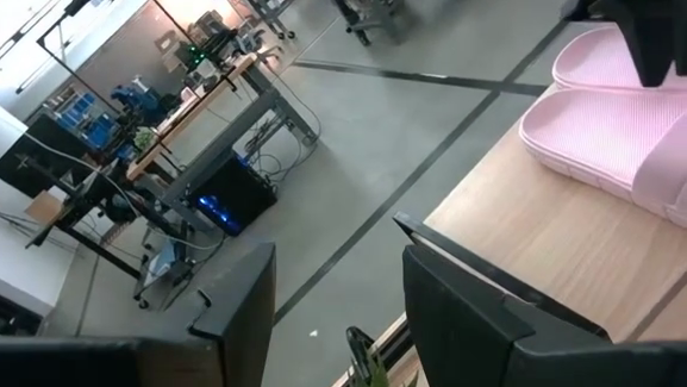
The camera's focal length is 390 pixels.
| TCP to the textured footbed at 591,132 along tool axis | 0.246m. |
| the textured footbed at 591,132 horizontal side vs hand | Right. |
